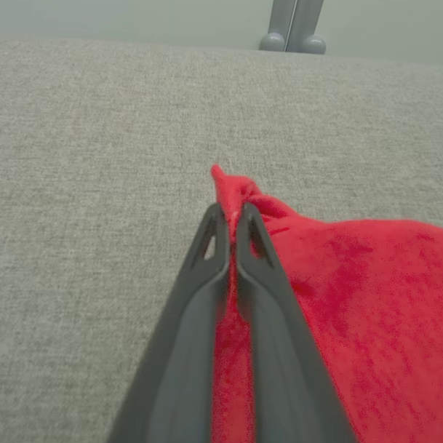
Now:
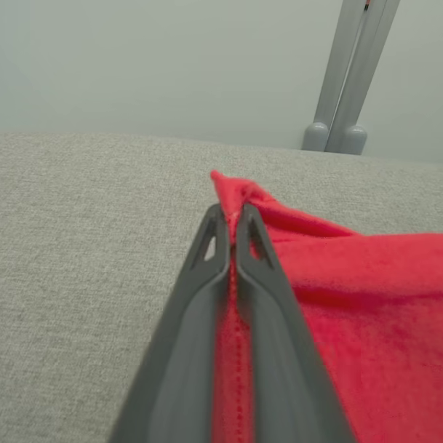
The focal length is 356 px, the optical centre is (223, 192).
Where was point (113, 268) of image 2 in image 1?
[4, 178]
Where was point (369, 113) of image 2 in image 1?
[326, 19]
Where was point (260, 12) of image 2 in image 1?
out of view
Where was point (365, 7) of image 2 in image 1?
out of view
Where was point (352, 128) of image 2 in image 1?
[310, 39]
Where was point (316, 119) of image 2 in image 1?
[271, 29]
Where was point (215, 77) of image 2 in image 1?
out of view
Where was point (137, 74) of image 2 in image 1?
out of view
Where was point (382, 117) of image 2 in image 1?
[341, 25]
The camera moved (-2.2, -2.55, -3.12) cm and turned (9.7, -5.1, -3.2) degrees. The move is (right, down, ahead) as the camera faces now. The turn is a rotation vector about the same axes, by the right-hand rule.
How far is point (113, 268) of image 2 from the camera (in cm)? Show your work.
In image 1: (4, 178)
Lens distortion: small
Without the rotation = (4, 178) rotated by (-9.7, 5.1, 3.2) degrees = (44, 227)
Disparity in x = 44 - 113 = -69 px
Pixels from centre = 44 - 223 = -179 px
Depth = (focal length * move right - pixels from centre * move ahead) / disparity = (356 * (-2.2) - (-179) * (-3.12)) / (-69) = (-783.2 - 558.48) / (-69) = -1341.68 / (-69) = 19.4 cm
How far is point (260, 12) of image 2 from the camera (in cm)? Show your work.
In image 1: out of view, so can't triangulate
Depth ≈ 49.3 cm
